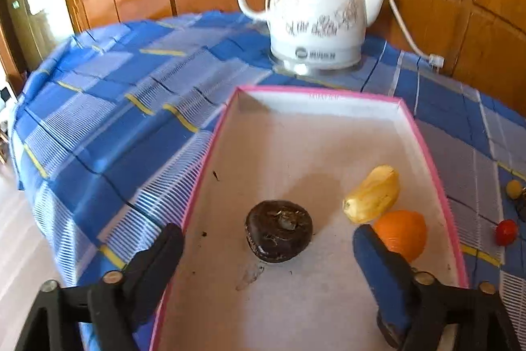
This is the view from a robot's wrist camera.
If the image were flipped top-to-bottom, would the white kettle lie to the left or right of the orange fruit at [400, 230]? left
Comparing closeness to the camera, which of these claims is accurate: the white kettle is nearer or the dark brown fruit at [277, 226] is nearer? the dark brown fruit is nearer
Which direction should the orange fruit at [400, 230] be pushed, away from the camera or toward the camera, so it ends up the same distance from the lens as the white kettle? away from the camera
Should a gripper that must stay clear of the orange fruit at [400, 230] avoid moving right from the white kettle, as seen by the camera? yes
